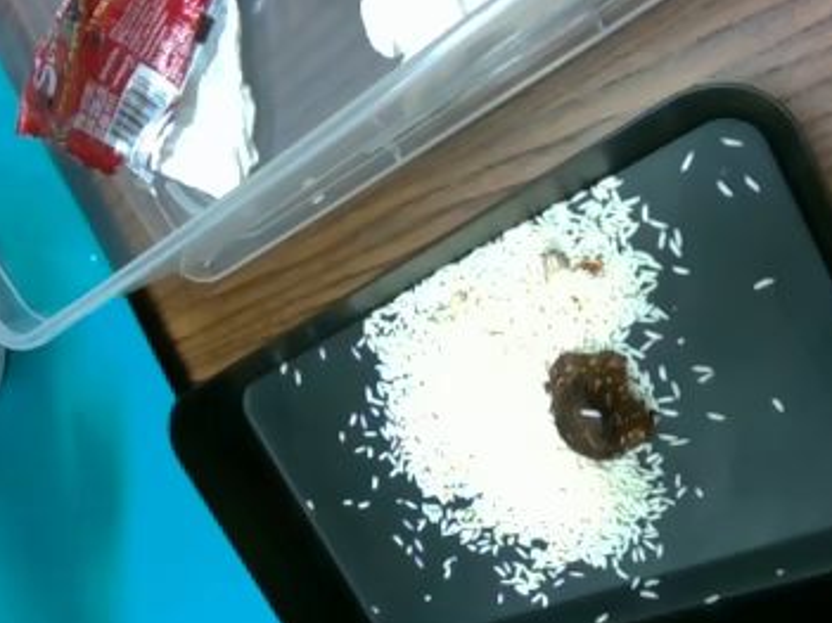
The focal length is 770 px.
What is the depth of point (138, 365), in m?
0.383
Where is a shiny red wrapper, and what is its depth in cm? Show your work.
Position in the image: (105, 81)
Edge pixels: (49, 37), (179, 94)
Apparent span = √((179 − 49)² + (94 − 37)²) = 142 px
Real span ≈ 4.7 cm
Depth = focal length × real span ÷ apparent span = 770 × 4.7 ÷ 142 = 25.5 cm
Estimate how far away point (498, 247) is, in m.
0.286
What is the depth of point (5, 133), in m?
0.362
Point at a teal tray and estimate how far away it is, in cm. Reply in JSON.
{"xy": [100, 579], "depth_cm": 45.6}
